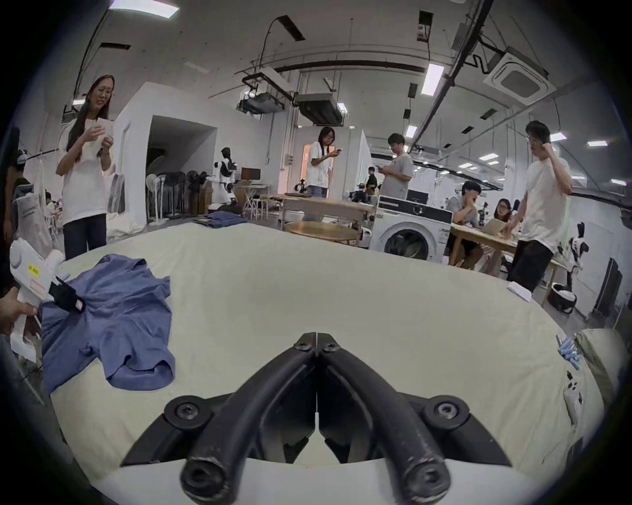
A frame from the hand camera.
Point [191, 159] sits 424.8 cm from the camera.
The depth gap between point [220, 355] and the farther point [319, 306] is 17.0 cm.
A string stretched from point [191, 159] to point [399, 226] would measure 577.3 cm.
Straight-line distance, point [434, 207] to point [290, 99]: 572.1 cm.
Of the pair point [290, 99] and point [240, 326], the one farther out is point [290, 99].
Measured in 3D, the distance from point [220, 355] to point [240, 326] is 7.7 cm.
